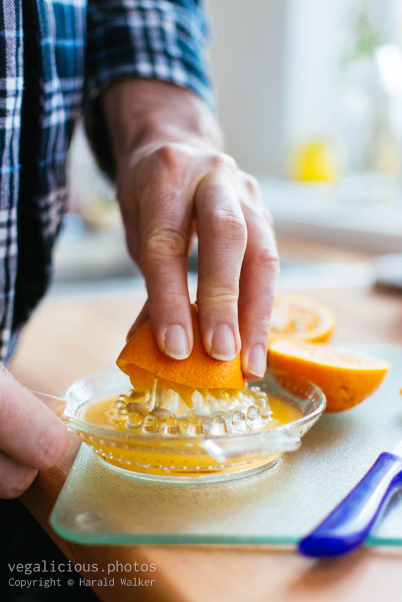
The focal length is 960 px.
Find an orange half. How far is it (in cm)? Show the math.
Position in the image: (176, 370)
Edge pixels: (120, 354), (243, 376)
Apparent size = √((243 - 120)² + (376 - 354)²) = 125 px
True size ≈ 6.9 cm
Distance from the camera = focal length · true size / apparent size = 960 · 6.9 / 125 = 53.0 cm
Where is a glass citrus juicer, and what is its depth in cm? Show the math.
Position in the image: (188, 414)
Edge pixels: (65, 409), (315, 419)
Apparent size = √((315 - 65)² + (419 - 409)²) = 250 px
True size ≈ 13.7 cm
Distance from the camera = focal length · true size / apparent size = 960 · 13.7 / 250 = 52.6 cm
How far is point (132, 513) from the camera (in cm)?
46.6
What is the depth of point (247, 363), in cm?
55.1
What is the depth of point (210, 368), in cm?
53.0
